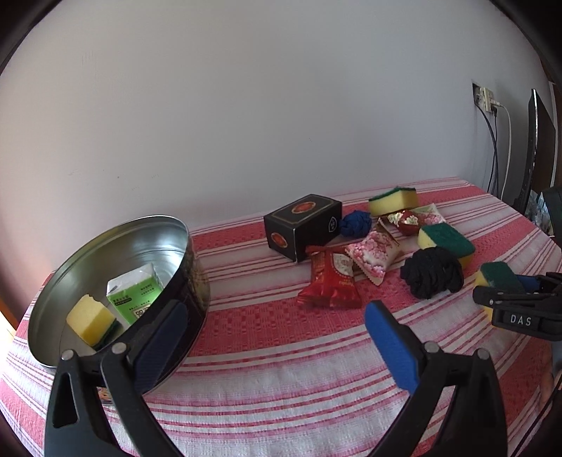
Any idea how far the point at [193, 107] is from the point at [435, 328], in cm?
40.4
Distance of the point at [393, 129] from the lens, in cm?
34.4
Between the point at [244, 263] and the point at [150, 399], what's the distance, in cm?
19.1
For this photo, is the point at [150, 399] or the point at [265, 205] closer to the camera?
point at [150, 399]
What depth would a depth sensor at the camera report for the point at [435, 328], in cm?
14.2
